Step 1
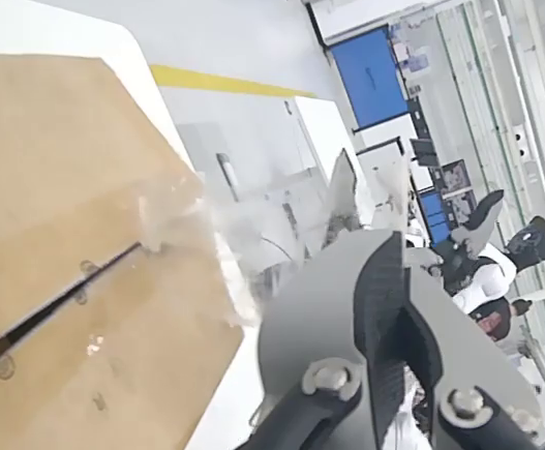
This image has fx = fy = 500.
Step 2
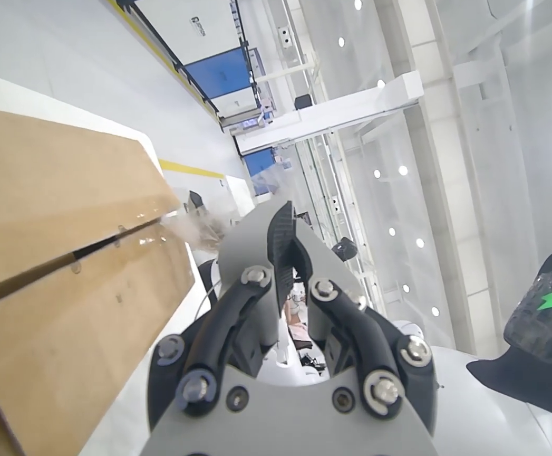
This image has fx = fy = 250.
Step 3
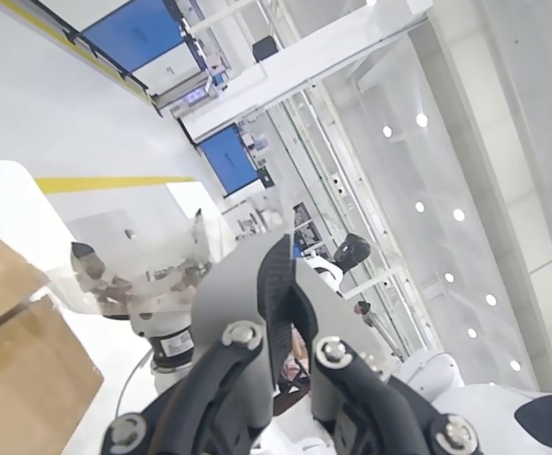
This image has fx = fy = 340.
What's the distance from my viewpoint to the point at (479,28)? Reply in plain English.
Depth: 6.8 m.
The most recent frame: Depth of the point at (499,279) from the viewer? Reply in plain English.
Approximately 7.9 m.
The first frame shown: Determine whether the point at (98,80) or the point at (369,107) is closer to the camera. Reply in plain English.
Should be the point at (98,80).
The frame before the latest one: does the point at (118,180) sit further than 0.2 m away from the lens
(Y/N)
Y
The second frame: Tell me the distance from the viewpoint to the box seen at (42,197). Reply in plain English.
0.2 m, roughly.
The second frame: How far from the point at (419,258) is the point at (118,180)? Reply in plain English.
Around 9.2 m.
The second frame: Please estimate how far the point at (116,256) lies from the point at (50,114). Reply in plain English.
Straight line: 0.4 m.
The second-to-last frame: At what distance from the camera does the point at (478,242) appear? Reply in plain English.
The camera is 6.8 m from the point at (478,242).
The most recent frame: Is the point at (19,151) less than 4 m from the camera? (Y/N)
Y
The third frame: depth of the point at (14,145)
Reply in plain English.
It's roughly 1.8 m from the lens.
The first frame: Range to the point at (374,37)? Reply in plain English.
That's 7.8 m.
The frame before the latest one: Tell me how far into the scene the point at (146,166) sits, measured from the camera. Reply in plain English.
Around 0.4 m.
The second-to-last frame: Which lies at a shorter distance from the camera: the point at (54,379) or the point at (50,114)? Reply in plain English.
That would be the point at (54,379).
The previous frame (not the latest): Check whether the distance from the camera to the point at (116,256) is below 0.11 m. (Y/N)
N
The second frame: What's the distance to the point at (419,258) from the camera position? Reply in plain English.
I'd estimate 8.0 m.
